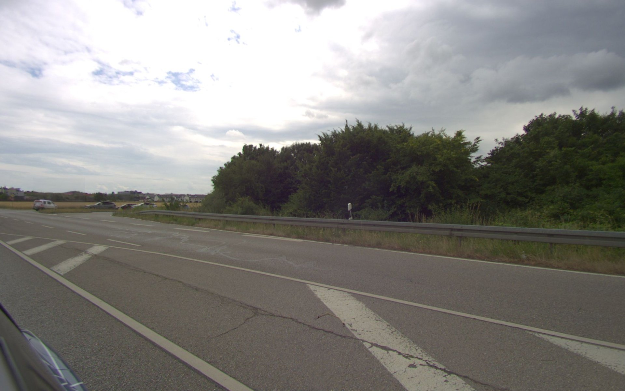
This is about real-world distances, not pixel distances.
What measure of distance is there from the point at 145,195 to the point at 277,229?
41351 mm

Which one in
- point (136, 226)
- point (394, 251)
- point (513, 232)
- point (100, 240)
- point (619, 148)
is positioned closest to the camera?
point (513, 232)

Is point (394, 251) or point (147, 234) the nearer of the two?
point (394, 251)

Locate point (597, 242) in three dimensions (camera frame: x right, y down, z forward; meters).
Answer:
(6.06, 0.98, 6.80)

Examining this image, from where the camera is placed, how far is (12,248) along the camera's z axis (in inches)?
422

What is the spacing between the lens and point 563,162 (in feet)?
50.8

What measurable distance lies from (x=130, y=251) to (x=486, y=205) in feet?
52.0

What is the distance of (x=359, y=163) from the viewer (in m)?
20.5

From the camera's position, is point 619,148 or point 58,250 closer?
point 58,250

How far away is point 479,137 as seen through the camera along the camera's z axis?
58.3ft

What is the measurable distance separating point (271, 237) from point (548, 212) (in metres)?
12.0

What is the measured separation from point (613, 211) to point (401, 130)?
34.6ft

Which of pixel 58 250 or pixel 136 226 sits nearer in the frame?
pixel 58 250

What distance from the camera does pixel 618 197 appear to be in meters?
13.3

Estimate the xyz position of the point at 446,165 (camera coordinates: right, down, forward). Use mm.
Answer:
(7194, -1479, 16830)

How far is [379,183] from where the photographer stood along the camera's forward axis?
18940mm

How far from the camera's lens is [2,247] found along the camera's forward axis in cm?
1106

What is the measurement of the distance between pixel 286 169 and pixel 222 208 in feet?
36.4

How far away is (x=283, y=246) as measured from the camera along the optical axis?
399 inches

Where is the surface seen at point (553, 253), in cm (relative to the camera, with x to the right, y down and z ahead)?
(555, 130, 734)

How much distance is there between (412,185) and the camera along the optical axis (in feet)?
57.6

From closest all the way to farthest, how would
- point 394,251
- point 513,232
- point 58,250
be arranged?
point 513,232
point 394,251
point 58,250

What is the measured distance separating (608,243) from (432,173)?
11.0 m
